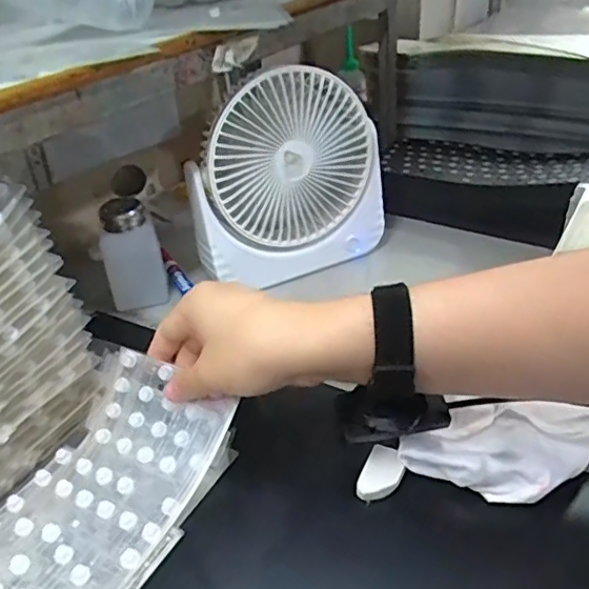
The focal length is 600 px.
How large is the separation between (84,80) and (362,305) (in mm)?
224

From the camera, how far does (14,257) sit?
38.9 centimetres

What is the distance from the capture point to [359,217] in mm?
632

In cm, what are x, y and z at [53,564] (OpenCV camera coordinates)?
(-14.3, 16.0, 35.8)

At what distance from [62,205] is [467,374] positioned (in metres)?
0.581

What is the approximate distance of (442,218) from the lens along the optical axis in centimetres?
70.4

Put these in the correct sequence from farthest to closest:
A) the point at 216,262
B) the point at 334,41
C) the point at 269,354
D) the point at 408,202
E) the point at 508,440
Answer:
the point at 334,41 > the point at 408,202 > the point at 216,262 > the point at 508,440 > the point at 269,354

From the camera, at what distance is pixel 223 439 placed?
40.7 centimetres

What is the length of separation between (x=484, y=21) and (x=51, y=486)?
6.192 feet

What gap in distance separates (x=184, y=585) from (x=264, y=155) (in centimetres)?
36.3

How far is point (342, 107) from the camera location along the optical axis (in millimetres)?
595

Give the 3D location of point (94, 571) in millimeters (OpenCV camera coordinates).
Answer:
(-117, 161, 352)

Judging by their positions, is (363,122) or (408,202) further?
(408,202)

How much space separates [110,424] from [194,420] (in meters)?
0.064

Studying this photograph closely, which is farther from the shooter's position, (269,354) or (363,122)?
(363,122)

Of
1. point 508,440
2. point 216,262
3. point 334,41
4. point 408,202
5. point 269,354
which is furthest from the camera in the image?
point 334,41

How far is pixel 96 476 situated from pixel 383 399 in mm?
203

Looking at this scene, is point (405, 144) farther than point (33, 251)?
Yes

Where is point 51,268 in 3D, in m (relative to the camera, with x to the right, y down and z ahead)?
(-0.167, -0.018, 0.414)

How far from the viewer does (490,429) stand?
0.393 meters

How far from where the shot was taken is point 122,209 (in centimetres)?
57.3

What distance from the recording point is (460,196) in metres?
0.671

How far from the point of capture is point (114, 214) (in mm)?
565
